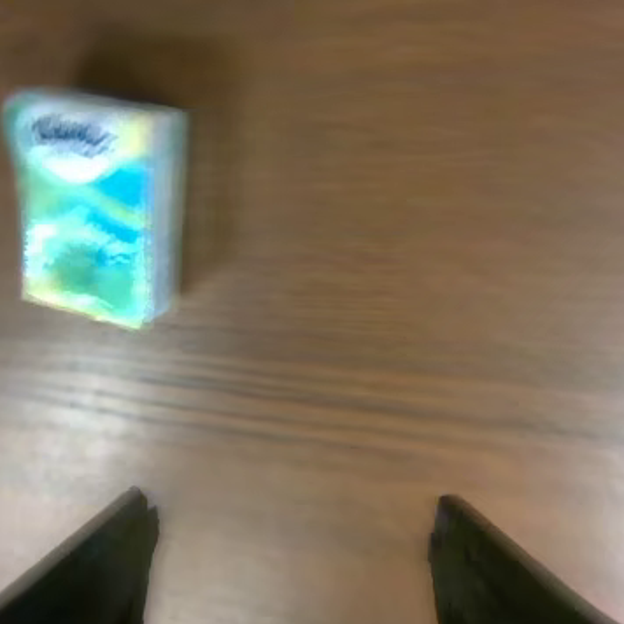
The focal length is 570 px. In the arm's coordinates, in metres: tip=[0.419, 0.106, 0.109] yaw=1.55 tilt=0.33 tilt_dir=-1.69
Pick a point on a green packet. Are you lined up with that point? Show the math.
Green packet: at (97, 148)
Going straight down, the gripper lands at: (399, 295)
Gap right in the image ≈ -0.092 m
Gap up in the image ≈ 0.048 m
Image right, in the arm's axes = (cos(yaw), sin(yaw)) = (cos(1.55), sin(1.55)) = (0.021, 1.000)
Image up, in the arm's axes = (-sin(yaw), cos(yaw)) = (-1.000, 0.021)
Move = gap right × image right + gap up × image up = -0.092 × (0.021, 1.000) + 0.048 × (-1.000, 0.021) = (-0.050, -0.091) m
New position = tip + move = (0.419, 0.106) + (-0.050, -0.091) = (0.369, 0.015) m
Distance to move = √((-0.050)² + (-0.091)²) = 0.104 m
Lined up (within 0.02 m)? 0.104 ≥ 0.02, so no
